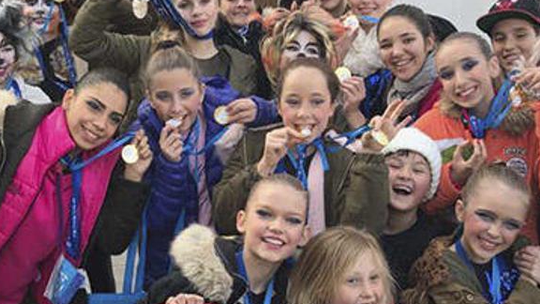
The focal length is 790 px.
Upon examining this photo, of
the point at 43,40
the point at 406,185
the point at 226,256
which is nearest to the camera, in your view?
the point at 226,256

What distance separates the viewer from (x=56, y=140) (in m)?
2.98

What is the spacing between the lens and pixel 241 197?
119 inches

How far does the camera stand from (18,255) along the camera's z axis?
3.04 meters

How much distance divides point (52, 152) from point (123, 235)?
0.45 meters

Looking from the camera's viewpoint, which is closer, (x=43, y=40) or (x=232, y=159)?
(x=232, y=159)

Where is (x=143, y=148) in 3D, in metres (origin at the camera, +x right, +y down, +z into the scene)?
(-0.50, -0.01, 3.08)

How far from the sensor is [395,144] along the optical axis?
323 cm

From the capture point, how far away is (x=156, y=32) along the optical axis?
3.92 meters

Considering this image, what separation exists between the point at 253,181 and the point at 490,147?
1.04m

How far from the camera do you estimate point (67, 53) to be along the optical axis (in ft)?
14.1

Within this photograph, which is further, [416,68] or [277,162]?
[416,68]

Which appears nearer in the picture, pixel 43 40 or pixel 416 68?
pixel 416 68

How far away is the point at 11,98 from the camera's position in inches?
120

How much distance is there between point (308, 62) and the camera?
10.5 feet

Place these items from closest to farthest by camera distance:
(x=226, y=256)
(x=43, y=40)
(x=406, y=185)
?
(x=226, y=256) < (x=406, y=185) < (x=43, y=40)

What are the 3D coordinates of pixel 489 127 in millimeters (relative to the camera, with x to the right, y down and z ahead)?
(914, -104, 3291)

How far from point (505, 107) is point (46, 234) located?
6.30 feet

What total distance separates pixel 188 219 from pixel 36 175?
67 cm

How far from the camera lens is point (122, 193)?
3.10 metres

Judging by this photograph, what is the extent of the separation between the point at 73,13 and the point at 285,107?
1.89 meters

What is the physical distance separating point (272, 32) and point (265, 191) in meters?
1.38

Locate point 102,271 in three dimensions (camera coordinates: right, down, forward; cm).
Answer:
(-81, 58, 380)
